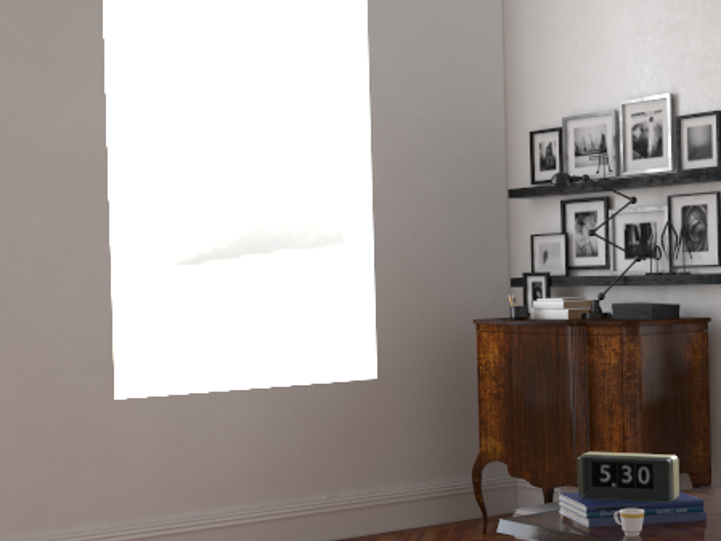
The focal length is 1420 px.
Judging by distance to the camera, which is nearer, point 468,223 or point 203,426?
point 203,426

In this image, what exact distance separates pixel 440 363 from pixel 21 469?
2625mm

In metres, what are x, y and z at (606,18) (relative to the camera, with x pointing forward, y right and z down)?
(7.98, 1.37, -1.40)

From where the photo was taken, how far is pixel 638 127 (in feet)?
25.4

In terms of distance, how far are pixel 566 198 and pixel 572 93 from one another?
599 millimetres

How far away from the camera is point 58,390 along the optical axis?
6979 mm

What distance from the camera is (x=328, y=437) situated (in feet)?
25.9

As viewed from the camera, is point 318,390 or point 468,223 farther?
point 468,223

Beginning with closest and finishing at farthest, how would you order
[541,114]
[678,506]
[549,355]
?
[678,506] → [549,355] → [541,114]

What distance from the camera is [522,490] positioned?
28.3 ft

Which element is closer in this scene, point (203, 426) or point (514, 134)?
point (203, 426)

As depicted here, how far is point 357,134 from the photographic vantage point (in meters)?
8.20

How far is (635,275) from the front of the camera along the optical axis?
761 centimetres

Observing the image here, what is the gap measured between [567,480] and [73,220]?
283 centimetres

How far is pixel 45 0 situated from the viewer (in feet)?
22.9

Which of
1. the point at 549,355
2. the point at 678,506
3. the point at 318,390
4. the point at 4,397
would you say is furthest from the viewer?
the point at 318,390

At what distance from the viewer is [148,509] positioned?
23.8 ft

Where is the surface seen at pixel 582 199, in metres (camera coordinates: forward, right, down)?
(8.11, 1.26, -0.40)

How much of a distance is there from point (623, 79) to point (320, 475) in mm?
2754

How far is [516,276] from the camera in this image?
8637 millimetres

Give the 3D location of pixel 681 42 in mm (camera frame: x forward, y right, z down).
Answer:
(7533, 1687, -1197)

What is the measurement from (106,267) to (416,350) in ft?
6.61

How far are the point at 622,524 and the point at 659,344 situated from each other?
3.39 meters
